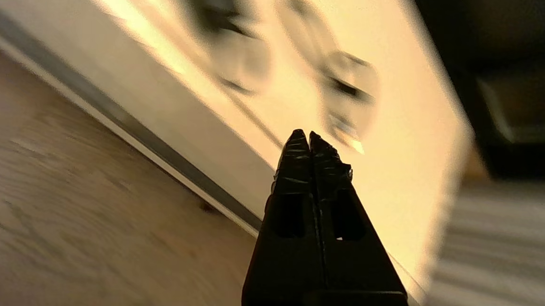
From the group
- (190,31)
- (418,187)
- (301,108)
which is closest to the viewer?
(190,31)

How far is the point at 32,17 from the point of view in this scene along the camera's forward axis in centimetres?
24.3

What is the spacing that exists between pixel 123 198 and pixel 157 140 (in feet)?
0.971

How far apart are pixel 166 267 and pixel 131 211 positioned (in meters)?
0.134

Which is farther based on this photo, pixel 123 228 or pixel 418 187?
pixel 123 228

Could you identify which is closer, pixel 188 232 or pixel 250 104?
pixel 250 104

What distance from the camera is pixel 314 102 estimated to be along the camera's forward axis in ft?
0.974

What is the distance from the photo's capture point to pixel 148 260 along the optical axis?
1.937ft

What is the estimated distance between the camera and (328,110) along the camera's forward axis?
1.012 ft

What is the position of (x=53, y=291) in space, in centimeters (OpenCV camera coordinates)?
(-35.9, 22.8, 49.8)

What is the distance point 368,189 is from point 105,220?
1.533 feet

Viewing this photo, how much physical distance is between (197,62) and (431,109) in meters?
0.384

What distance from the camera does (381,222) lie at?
368 millimetres

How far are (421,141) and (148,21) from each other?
388 millimetres

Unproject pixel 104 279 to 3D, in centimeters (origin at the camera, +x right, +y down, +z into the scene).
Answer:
(-30.1, 22.7, 54.4)

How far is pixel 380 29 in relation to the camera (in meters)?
0.378

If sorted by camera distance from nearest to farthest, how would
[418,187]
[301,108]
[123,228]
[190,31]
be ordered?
[190,31], [301,108], [418,187], [123,228]

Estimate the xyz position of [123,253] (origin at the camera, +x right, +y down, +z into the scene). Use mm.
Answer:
(-277, 188, 565)

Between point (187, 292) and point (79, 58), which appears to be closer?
point (79, 58)

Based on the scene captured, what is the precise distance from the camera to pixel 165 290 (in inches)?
23.80

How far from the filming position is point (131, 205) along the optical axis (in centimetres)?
58.0

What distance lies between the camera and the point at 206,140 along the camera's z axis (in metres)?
0.285

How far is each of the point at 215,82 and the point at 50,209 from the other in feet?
1.470
